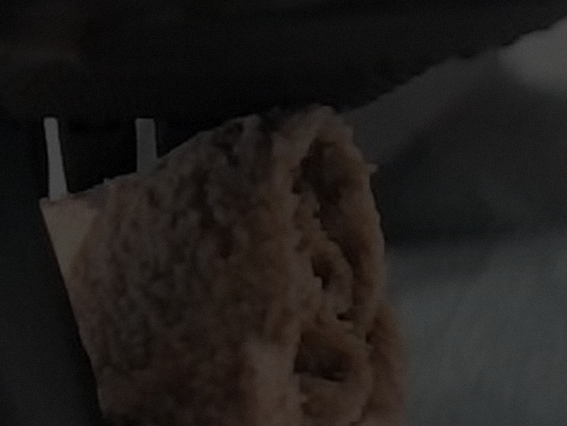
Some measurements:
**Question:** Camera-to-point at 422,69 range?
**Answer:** Roughly 3.0 inches.

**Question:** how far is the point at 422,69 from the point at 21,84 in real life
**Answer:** It's about 1.7 inches.

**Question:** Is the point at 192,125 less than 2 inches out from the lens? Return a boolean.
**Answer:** false

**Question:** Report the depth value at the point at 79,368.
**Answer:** About 2.9 inches from the camera.

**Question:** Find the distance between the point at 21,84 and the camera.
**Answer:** It's 2.5 inches away.

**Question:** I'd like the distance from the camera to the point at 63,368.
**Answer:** Roughly 2.7 inches.

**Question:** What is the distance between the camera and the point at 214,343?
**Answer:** Its depth is about 3.1 inches.

